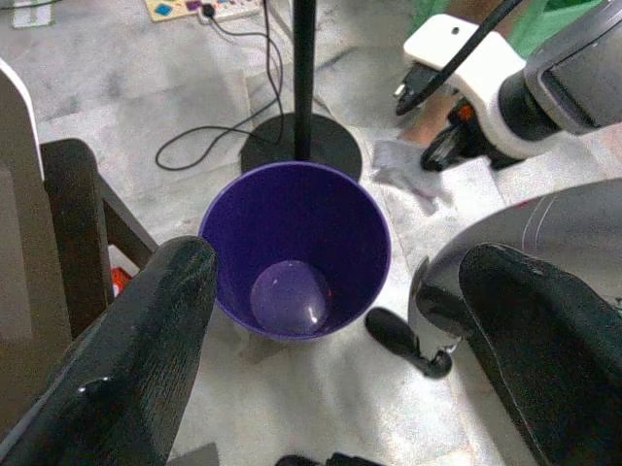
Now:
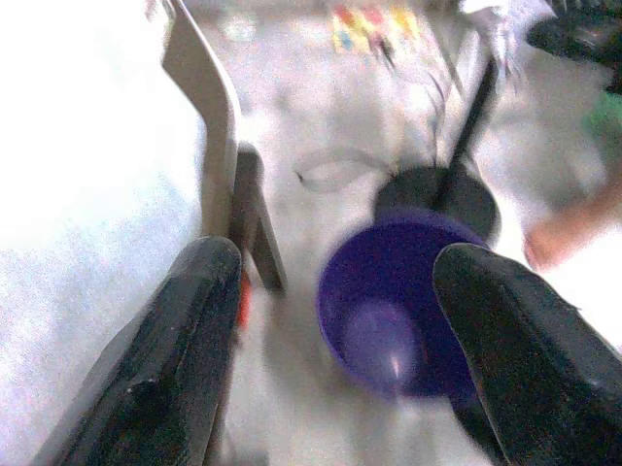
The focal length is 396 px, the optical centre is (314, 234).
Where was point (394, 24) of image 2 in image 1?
out of view
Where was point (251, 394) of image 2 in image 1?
hidden
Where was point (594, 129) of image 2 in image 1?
hidden
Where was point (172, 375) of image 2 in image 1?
on the gripper
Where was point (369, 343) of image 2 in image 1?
[277, 300]
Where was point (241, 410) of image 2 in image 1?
hidden
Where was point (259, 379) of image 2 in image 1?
hidden
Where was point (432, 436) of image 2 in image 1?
[357, 359]
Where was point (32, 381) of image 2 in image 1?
out of view
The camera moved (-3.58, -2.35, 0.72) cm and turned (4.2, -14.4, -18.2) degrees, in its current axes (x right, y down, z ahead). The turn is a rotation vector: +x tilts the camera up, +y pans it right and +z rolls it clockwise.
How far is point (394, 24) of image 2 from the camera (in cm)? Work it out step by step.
Same point in image 1: out of view, so can't triangulate
Estimated depth ≈ 125.8 cm
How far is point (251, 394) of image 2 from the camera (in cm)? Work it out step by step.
Same point in image 1: hidden, so can't triangulate
Estimated depth ≈ 76.6 cm
